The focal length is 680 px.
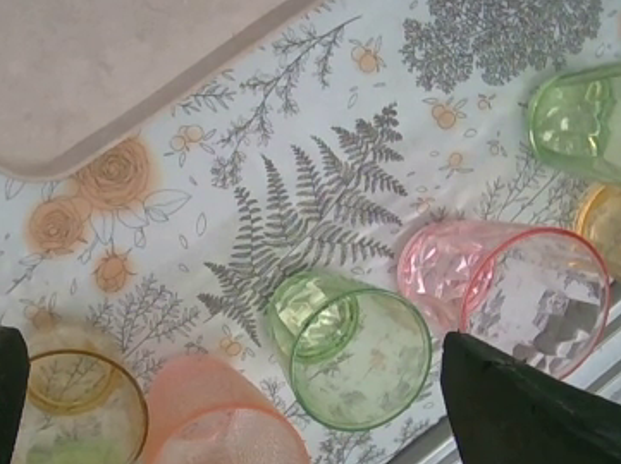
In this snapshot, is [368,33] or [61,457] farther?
[368,33]

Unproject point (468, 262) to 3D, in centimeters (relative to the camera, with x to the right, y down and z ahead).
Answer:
(7.5, 1.5, 33.7)

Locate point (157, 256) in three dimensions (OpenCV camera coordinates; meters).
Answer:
(-0.085, 0.014, 0.365)

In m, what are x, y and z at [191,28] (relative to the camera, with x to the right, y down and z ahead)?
(-0.062, -0.105, 0.347)

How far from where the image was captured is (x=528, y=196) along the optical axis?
1.438ft

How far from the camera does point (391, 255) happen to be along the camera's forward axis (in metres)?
0.41

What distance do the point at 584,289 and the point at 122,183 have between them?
243mm

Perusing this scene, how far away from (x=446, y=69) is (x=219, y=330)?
200 mm

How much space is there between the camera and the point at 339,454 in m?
0.43

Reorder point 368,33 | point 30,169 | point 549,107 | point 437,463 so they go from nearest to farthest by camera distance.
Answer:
1. point 30,169
2. point 368,33
3. point 549,107
4. point 437,463

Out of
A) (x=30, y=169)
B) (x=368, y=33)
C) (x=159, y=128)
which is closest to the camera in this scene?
(x=30, y=169)

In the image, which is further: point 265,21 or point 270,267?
point 270,267

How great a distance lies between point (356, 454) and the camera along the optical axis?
17.00 inches

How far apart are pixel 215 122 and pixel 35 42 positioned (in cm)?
10.0

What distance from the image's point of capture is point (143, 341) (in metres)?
0.37

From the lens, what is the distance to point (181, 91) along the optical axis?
35.0cm

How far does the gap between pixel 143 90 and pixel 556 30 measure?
0.25 m

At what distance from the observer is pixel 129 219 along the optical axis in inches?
14.04

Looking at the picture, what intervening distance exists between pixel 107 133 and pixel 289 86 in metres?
0.10

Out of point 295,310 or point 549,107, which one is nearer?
point 295,310

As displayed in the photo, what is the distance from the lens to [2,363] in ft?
0.41

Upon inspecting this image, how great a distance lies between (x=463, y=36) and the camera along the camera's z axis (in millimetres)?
403

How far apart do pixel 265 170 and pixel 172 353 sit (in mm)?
116
